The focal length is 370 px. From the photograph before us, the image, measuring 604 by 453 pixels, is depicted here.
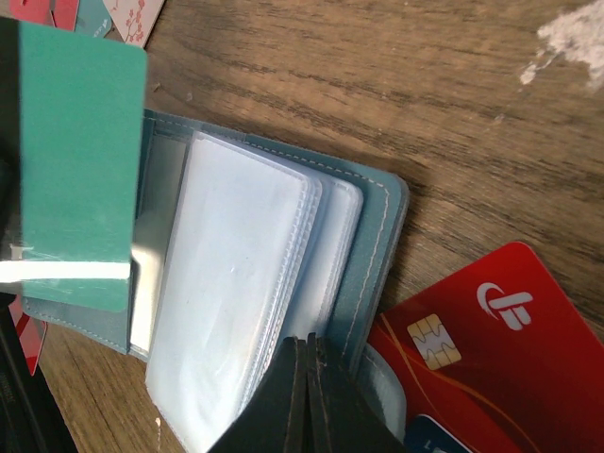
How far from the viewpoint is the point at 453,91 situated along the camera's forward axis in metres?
0.080

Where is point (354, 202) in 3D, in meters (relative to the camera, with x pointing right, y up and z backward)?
(0.012, 0.005, -0.083)

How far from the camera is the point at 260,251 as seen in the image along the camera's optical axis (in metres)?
0.094

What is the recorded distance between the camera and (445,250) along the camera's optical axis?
0.081 meters

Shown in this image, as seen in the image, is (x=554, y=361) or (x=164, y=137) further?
(x=164, y=137)

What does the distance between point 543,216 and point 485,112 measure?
2.4 centimetres

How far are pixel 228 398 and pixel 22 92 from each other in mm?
106

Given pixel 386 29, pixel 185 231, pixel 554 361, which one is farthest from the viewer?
pixel 185 231

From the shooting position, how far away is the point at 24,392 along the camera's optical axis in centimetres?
26.9

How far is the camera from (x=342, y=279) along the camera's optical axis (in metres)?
0.087

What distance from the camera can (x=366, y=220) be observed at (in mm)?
84

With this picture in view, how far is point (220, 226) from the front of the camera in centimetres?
10.5

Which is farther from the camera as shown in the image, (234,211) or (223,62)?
(223,62)

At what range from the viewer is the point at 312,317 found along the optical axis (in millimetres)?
89

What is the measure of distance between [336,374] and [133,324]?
4.28 inches

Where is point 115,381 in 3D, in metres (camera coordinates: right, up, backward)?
(-0.093, -0.079, -0.185)

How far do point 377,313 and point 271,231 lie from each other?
0.033 meters

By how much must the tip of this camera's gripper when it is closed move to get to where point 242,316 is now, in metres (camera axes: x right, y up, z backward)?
(-0.017, 0.010, -0.004)

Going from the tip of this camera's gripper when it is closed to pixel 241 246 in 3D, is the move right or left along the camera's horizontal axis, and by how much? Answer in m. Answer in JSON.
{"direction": "left", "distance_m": 0.017}

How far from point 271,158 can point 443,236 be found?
0.047m

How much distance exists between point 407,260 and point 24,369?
1.041 ft

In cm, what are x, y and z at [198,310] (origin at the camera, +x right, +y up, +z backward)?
(-3.1, -2.6, -11.2)

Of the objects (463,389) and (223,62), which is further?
(223,62)

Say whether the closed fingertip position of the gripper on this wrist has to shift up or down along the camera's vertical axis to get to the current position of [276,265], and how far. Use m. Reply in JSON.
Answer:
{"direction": "up", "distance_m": 0.025}

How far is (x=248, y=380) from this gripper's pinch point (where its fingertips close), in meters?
0.017

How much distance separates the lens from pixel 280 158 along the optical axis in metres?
0.100

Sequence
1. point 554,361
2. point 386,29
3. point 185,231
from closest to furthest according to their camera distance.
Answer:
1. point 554,361
2. point 386,29
3. point 185,231
